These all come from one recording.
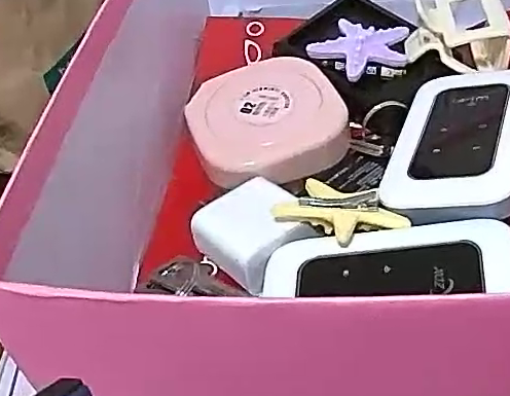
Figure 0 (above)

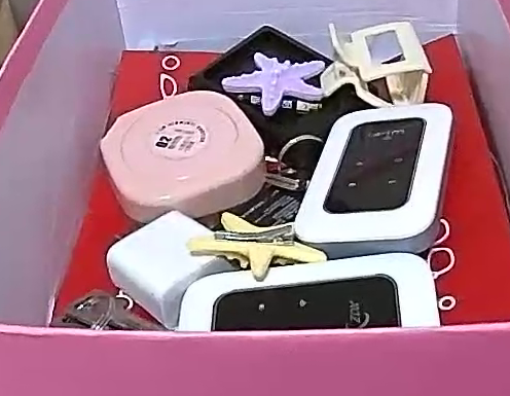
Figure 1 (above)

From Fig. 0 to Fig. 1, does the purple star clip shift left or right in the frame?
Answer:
left
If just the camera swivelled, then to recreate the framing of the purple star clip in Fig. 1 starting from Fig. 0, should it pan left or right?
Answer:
right
